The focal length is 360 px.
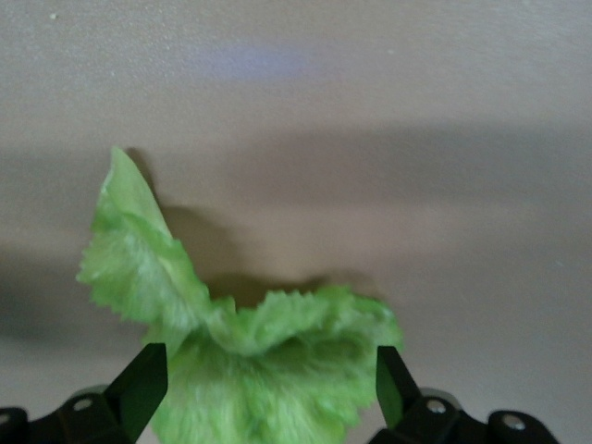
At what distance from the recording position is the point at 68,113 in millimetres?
135

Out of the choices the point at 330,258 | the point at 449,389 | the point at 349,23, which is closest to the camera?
the point at 349,23

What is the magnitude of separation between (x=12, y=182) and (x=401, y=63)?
0.160 m

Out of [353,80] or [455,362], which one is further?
[455,362]

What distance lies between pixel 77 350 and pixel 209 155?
0.384 ft

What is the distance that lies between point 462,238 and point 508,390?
0.294 ft

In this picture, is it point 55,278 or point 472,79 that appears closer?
point 472,79

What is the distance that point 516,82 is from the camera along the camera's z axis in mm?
131

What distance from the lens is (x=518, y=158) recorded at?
0.461 feet

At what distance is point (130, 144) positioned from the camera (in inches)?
5.47

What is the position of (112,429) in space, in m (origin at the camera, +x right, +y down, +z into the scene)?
(-0.047, 0.052, 0.089)

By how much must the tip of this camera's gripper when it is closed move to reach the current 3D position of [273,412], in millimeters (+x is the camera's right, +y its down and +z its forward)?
(-1, 30, 6)

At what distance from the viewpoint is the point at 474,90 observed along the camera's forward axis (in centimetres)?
13.2

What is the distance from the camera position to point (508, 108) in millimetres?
134

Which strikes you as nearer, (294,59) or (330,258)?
(294,59)

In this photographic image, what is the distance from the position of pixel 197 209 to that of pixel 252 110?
46 millimetres

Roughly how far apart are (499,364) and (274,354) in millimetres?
110

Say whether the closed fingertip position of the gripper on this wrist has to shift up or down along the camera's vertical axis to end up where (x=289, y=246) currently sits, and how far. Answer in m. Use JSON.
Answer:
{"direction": "up", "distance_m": 0.050}

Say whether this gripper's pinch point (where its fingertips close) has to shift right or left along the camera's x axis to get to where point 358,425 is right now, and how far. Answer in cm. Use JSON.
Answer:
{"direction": "right", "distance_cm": 4.2}

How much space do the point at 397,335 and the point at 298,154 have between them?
92 millimetres

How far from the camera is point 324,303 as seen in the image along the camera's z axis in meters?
0.140

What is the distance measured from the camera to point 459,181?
0.143 m

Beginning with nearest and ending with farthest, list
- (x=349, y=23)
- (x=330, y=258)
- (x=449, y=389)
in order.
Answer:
1. (x=349, y=23)
2. (x=330, y=258)
3. (x=449, y=389)

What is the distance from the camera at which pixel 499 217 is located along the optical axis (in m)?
0.148

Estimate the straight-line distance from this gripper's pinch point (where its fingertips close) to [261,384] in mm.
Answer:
15

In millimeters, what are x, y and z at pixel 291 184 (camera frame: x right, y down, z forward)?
(-3, -16, 144)

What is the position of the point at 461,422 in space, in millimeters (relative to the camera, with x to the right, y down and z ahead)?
(46, 56, 100)
